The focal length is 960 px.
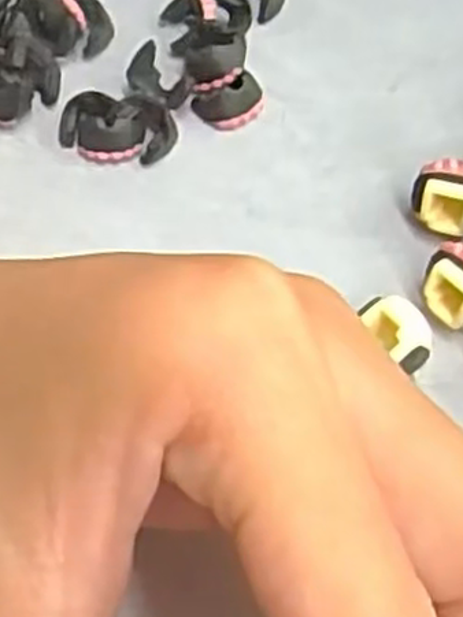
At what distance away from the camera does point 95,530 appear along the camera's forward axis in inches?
4.49

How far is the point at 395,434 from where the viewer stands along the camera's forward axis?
0.392 feet

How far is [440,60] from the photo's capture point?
0.234 metres

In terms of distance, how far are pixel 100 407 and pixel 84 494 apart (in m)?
0.011

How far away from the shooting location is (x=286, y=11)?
0.245 meters

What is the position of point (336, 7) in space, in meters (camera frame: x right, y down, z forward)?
(0.027, -0.076, 0.245)

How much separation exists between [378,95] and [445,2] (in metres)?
0.035

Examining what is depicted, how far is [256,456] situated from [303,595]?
16 mm

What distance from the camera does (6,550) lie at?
115mm

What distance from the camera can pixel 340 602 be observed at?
103mm

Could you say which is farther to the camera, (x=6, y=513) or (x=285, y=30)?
(x=285, y=30)

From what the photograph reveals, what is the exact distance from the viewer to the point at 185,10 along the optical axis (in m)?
0.242

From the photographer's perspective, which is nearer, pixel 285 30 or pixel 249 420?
pixel 249 420

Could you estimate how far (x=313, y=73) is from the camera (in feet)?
0.769

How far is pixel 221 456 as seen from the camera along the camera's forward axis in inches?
4.18

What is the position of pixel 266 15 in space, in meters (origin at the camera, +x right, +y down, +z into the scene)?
(0.009, -0.073, 0.242)

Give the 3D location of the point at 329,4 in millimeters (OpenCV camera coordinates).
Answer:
(25, -77, 244)

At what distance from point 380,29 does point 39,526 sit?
16.8cm

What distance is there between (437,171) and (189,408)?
0.369 ft
